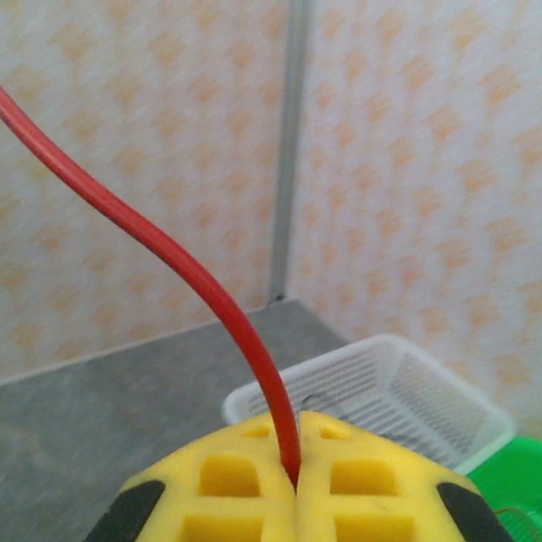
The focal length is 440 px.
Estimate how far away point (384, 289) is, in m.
0.818
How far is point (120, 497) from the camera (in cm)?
6.0
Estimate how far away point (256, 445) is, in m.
0.075
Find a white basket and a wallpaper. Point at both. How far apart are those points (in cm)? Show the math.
White basket: at (379, 383), depth ≈ 78.4 cm
Wallpaper: at (478, 206), depth ≈ 62.9 cm
Offset in the image plane ≈ 31.5 cm
Depth offset = 78.4 − 62.9 = 15.5 cm
Straight-line distance = √(offset in the image plane² + depth offset²) = √(31.5² + 15.5²) = 35.1 cm
